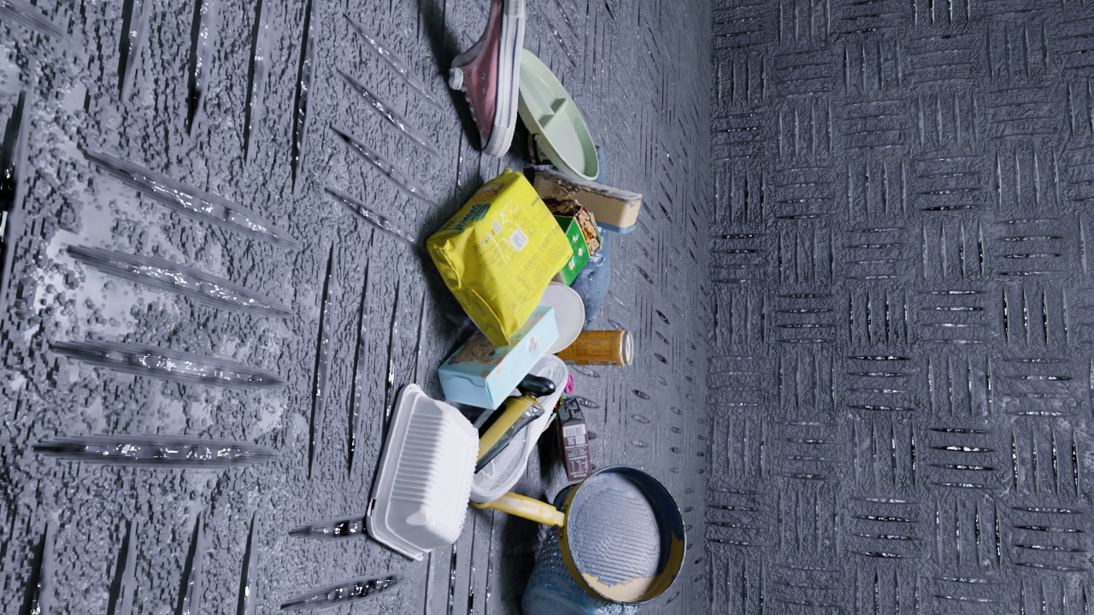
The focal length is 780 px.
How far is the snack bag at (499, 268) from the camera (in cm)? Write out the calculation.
Endpoints: (461, 307), (554, 215)
Real span ≈ 16.8 cm
Apparent span = √((554 − 461)² + (307 − 215)²) = 131 px
Depth = focal length × real span ÷ apparent span = 780 × 16.8 ÷ 131 = 100.0 cm
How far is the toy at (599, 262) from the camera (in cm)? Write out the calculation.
Endpoints: (601, 147), (583, 327)
Real span ≈ 31.8 cm
Apparent span = √((601 − 583)² + (327 − 147)²) = 181 px
Depth = focal length × real span ÷ apparent span = 780 × 31.8 ÷ 181 = 137.0 cm
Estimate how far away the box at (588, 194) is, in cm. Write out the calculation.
Endpoints: (532, 184), (638, 213)
Real span ≈ 17.5 cm
Apparent span = √((638 − 532)² + (213 − 184)²) = 110 px
Depth = focal length × real span ÷ apparent span = 780 × 17.5 ÷ 110 = 124.1 cm
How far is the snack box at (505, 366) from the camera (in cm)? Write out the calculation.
Endpoints: (452, 402), (549, 306)
Real span ≈ 17.4 cm
Apparent span = √((549 − 452)² + (402 − 306)²) = 136 px
Depth = focal length × real span ÷ apparent span = 780 × 17.4 ÷ 136 = 99.8 cm
